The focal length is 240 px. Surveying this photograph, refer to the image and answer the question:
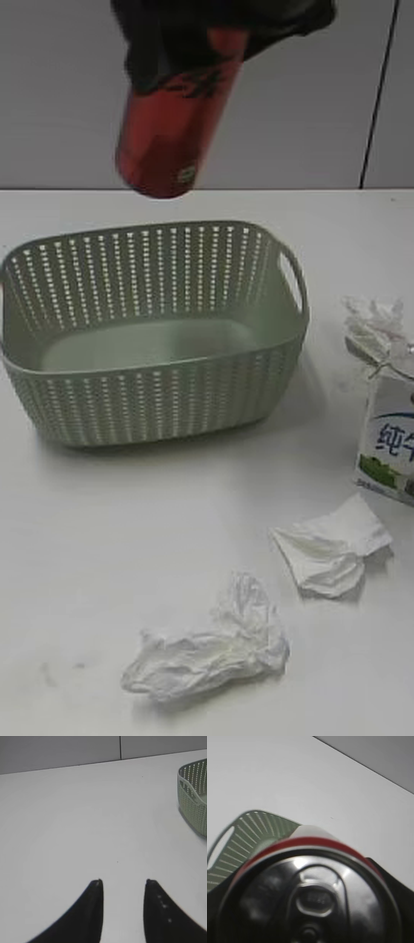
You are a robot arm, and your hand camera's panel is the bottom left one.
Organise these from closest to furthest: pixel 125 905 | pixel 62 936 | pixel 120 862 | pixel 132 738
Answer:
pixel 62 936 → pixel 125 905 → pixel 120 862 → pixel 132 738

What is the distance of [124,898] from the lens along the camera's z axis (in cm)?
36.8

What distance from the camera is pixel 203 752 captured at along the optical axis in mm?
680

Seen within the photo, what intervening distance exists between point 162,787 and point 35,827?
0.308 meters

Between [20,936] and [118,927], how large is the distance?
13.6 centimetres

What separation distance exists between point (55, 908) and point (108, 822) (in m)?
0.203

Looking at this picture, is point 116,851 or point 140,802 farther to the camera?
point 140,802

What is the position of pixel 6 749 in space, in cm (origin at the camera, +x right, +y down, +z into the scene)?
(-24.8, -23.2, 62.8)

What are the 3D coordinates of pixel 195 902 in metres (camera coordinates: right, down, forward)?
(0.139, 0.095, 0.353)

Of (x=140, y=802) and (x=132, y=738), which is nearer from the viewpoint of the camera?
(x=140, y=802)

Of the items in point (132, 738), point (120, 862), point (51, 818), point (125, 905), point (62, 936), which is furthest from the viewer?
point (132, 738)

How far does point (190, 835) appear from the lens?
44.5 cm

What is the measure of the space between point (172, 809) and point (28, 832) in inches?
12.02

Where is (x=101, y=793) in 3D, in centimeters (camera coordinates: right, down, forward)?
(-0.4, -11.0, 56.7)

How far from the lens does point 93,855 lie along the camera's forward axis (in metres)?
0.434

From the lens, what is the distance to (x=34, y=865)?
1.408 ft

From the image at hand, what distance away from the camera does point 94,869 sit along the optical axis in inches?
16.21

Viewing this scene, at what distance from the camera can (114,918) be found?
348 millimetres

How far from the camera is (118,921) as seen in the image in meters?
0.345

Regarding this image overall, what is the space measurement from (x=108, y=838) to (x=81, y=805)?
125 millimetres

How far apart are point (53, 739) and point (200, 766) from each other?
37.4 cm

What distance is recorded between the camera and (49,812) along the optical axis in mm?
532

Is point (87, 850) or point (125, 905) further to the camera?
point (87, 850)
